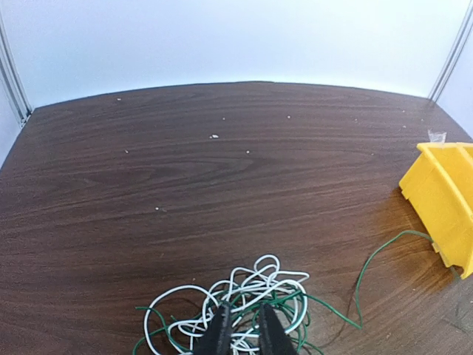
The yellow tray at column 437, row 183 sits 29.8 centimeters from the gripper's fingertips.
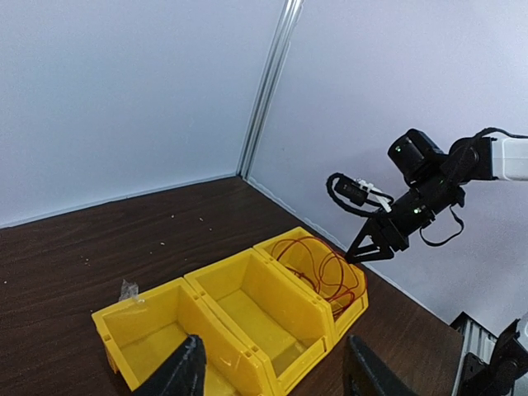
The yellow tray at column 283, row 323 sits 30.5 centimeters from the gripper's fingertips.
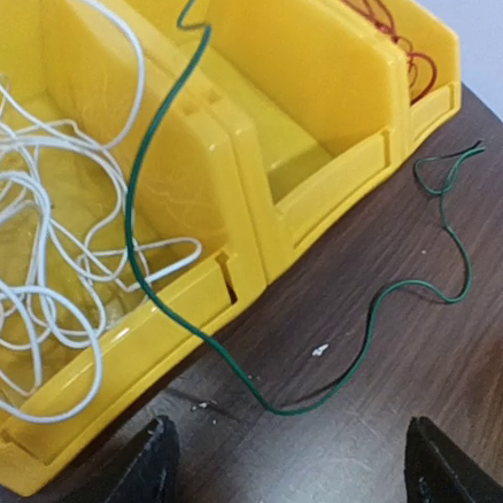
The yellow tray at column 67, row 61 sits 17.8 centimeters from the gripper's fingertips.
